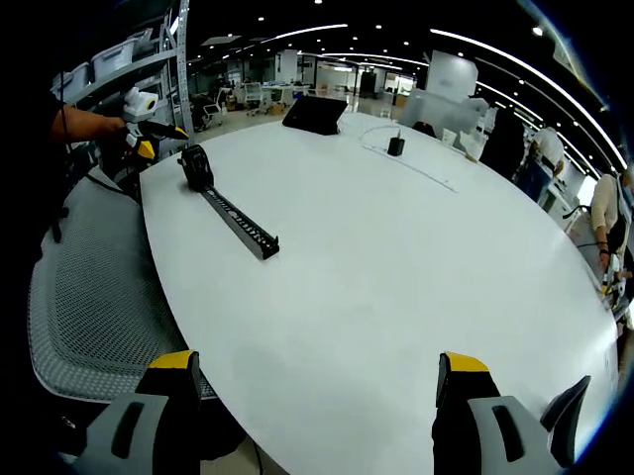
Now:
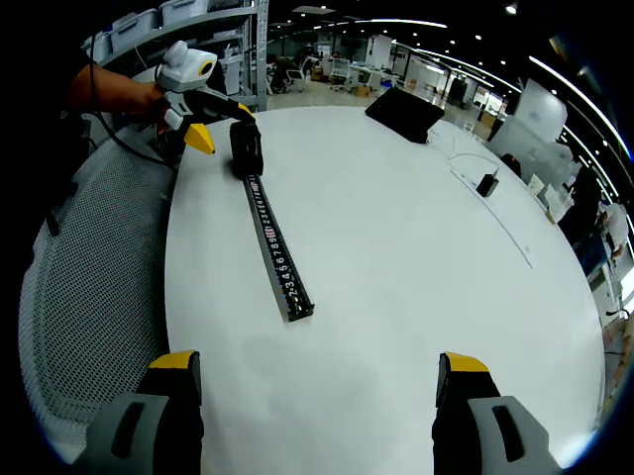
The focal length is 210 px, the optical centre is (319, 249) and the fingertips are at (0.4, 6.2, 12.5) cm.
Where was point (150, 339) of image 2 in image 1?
[149, 317]
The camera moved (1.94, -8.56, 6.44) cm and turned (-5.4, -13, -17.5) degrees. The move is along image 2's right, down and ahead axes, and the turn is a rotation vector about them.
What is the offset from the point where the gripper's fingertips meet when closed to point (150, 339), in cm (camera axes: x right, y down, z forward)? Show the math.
In image 1: (149, 317)
Lens distortion: too large to triangulate
Depth ≈ 14.7 cm
Right of the camera ≈ -17.2 cm
Down from the camera ≈ 9.2 cm
Offset = (right, down, depth) - fingertips = (-17.2, 9.2, 14.7) - (0.4, 6.2, 12.5) = (-17.6, 3.0, 2.2) cm
Between the fingers? no
